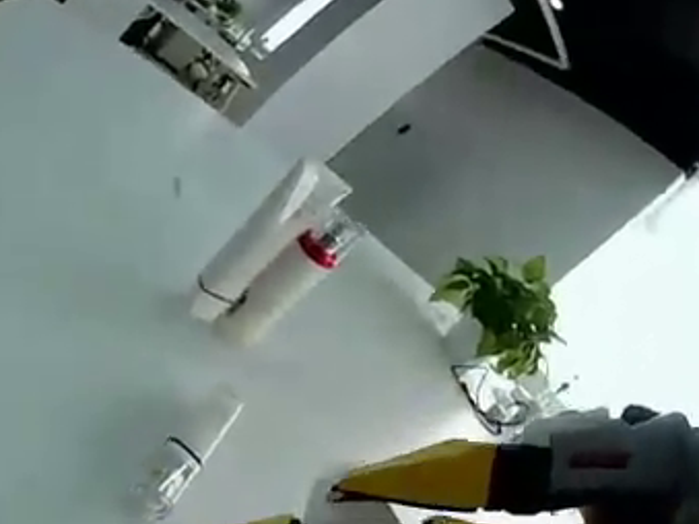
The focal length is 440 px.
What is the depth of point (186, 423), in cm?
26.2
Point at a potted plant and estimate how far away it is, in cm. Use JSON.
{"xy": [508, 304], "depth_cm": 114.5}
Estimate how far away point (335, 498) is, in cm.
12.6
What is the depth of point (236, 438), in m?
0.331
